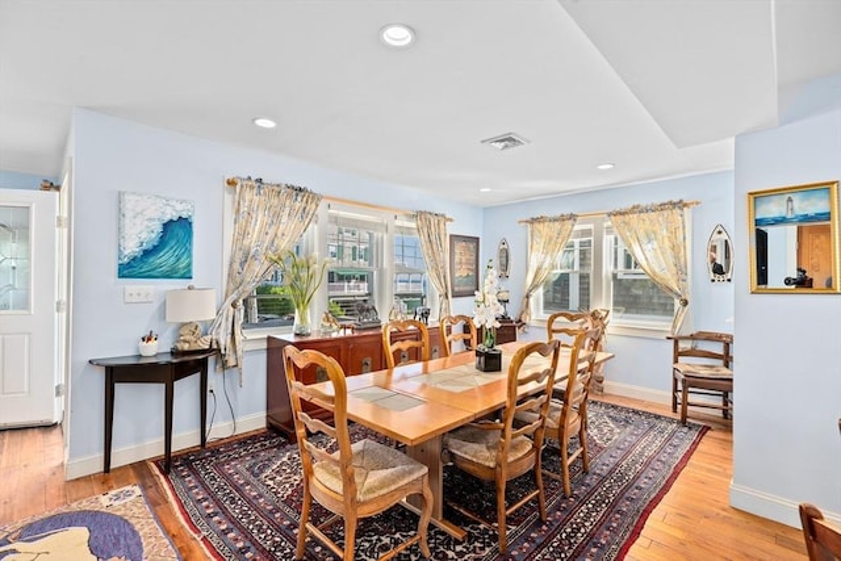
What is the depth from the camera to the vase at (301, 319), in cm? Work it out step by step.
Opposite edges: (300, 308), (302, 336)
Physical size across the line of sight ≈ 26.1 cm
Size in pixels = √((302 − 300)² + (336 − 308)²) = 28 px
Focal length ≈ 390 px
Distance from the camera = focal length × physical size ÷ size in pixels = 390 × 26.1 ÷ 28 = 363.5 cm
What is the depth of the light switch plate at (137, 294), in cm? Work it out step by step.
Opposite edges: (123, 294), (155, 294)
Physical size across the line of sight ≈ 24.1 cm
Size in pixels = 155 − 123 = 32 px
Distance from the camera = focal length × physical size ÷ size in pixels = 390 × 24.1 ÷ 32 = 293.7 cm
